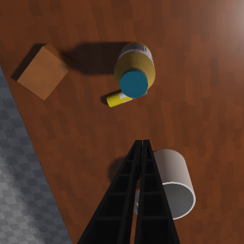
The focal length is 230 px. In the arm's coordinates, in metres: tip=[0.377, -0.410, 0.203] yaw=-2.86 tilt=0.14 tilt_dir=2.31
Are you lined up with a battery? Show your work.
Battery: pixel (119, 99)
Going straight down, the gripper lands at: (141, 89)
Offset right in the image ≈ -0.037 m
Offset up in the image ≈ -0.056 m
Image right, in the arm's axes = (cos(yaw), sin(yaw)) = (cos(-2.86), sin(-2.86)) = (-0.961, -0.278)
Image up, in the arm's axes = (-sin(yaw), cos(yaw)) = (0.278, -0.961)
Move = offset right · image right + offset up · image up = -0.037 · (-0.961, -0.278) + (-0.056) · (0.278, -0.961) = (0.020, 0.064) m
New position = tip + move = (0.377, -0.410) + (0.020, 0.064) = (0.397, -0.346) m
Distance to move = √(0.020² + 0.064²) = 0.067 m
Lined up (within 0.02 m)? 0.067 ≥ 0.02, so no
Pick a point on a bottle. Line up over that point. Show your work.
Bottle: pixel (134, 65)
Going straight down, the gripper lands at: (141, 89)
Offset right in the image ≈ -0.007 m
Offset up in the image ≈ 0.021 m
Image right, in the arm's axes = (cos(yaw), sin(yaw)) = (cos(-2.86), sin(-2.86)) = (-0.961, -0.278)
Image up, in the arm's axes = (-sin(yaw), cos(yaw)) = (0.278, -0.961)
Move = offset right · image right + offset up · image up = -0.007 · (-0.961, -0.278) + 0.021 · (0.278, -0.961) = (0.013, -0.018) m
New position = tip + move = (0.377, -0.410) + (0.013, -0.018) = (0.390, -0.428) m
Distance to move = √(0.013² + (-0.018)²) = 0.022 m
Lined up before moving (within 0.02 m)? 0.022 ≥ 0.02, so no
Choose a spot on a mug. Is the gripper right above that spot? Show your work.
Mug: pixel (173, 174)
Going straight down, the gripper lands at: (141, 89)
Offset right in the image ≈ 0.045 m
Offset up in the image ≈ -0.171 m
Image right, in the arm's axes = (cos(yaw), sin(yaw)) = (cos(-2.86), sin(-2.86)) = (-0.961, -0.278)
Image up, in the arm's axes = (-sin(yaw), cos(yaw)) = (0.278, -0.961)
Move = offset right · image right + offset up · image up = 0.045 · (-0.961, -0.278) + (-0.171) · (0.278, -0.961) = (-0.091, 0.152) m
New position = tip + move = (0.377, -0.410) + (-0.091, 0.152) = (0.286, -0.258) m
Distance to move = √((-0.091)² + 0.152²) = 0.177 m
Lined up (within 0.02 m)? 0.177 ≥ 0.02, so no
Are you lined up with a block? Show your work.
Block: pixel (45, 71)
Going straight down, the gripper lands at: (141, 89)
Offset right in the image ≈ -0.140 m
Offset up in the image ≈ -0.005 m, ignoring height (the point only appears above the landing spot because of the viewpoint)
Image right, in the arm's axes = (cos(yaw), sin(yaw)) = (cos(-2.86), sin(-2.86)) = (-0.961, -0.278)
Image up, in the arm's axes = (-sin(yaw), cos(yaw)) = (0.278, -0.961)
Move = offset right · image right + offset up · image up = -0.140 · (-0.961, -0.278) + (-0.005) · (0.278, -0.961) = (0.133, 0.044) m
New position = tip + move = (0.377, -0.410) + (0.133, 0.044) = (0.510, -0.366) m
Distance to move = √(0.133² + 0.044²) = 0.140 m
Lined up (within 0.02 m)? 0.140 ≥ 0.02, so no
